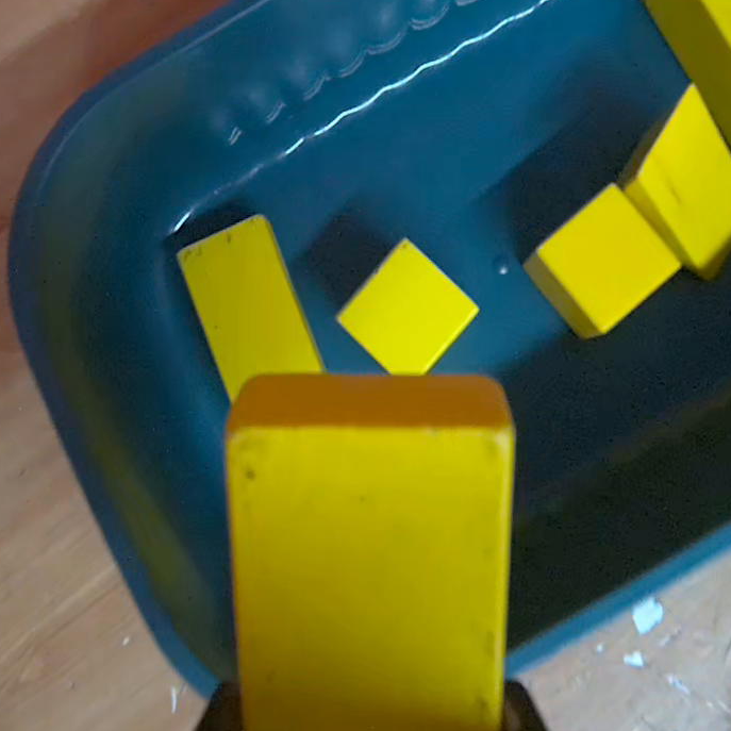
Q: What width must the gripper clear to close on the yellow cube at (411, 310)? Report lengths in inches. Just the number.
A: 1.1
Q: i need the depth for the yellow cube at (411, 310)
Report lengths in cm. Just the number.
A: 20.3
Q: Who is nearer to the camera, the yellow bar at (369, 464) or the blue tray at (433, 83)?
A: yellow bar
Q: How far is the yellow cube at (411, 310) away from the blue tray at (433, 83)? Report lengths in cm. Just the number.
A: 8.0
